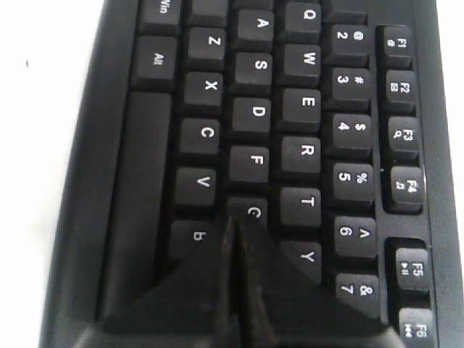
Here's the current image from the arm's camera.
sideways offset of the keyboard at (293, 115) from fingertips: right by 2 cm
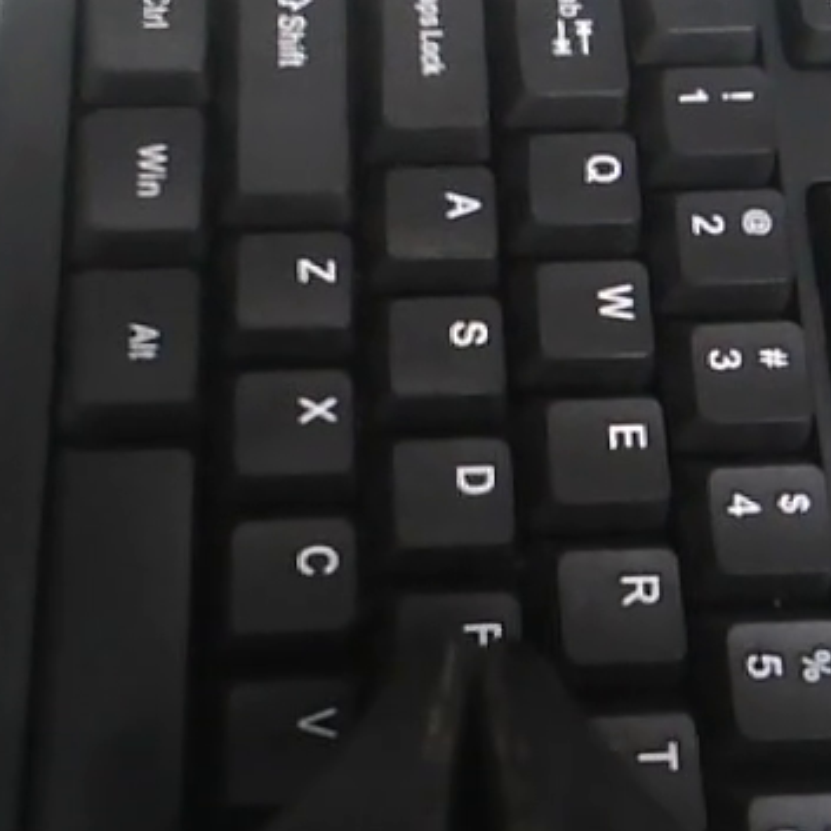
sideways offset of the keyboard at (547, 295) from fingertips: right by 1 cm
